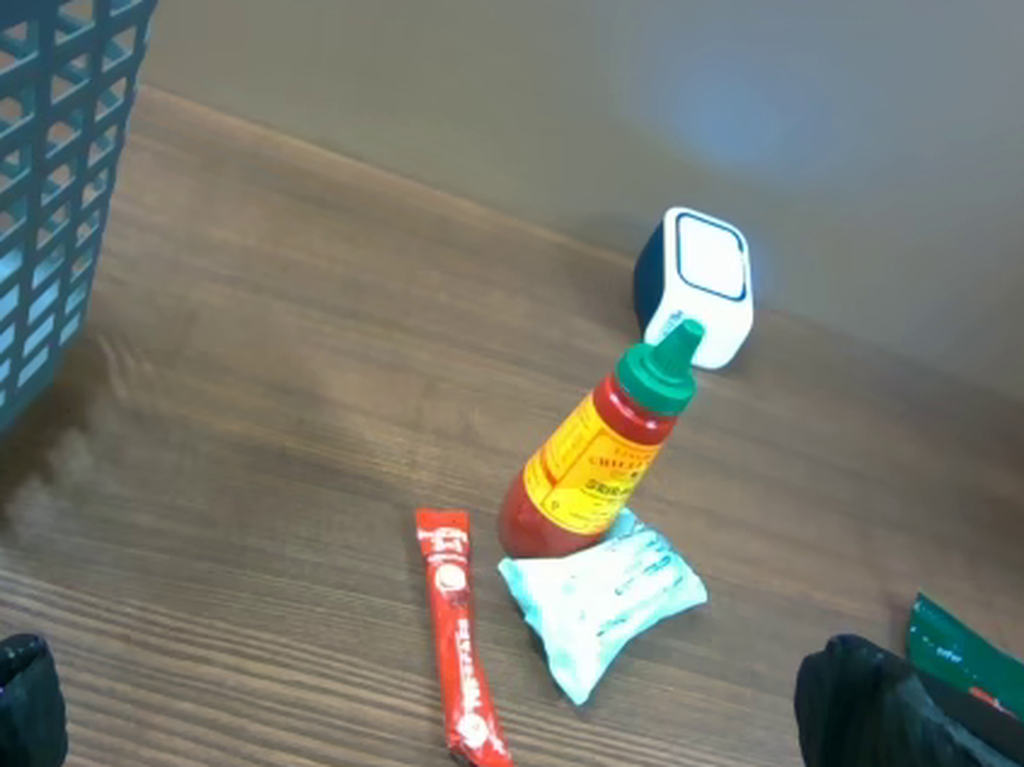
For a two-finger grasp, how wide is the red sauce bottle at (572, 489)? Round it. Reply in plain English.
roughly 5 cm

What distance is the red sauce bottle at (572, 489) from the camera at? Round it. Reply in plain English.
The depth is 44 cm.

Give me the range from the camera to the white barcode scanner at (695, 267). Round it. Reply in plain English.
Approximately 69 cm.

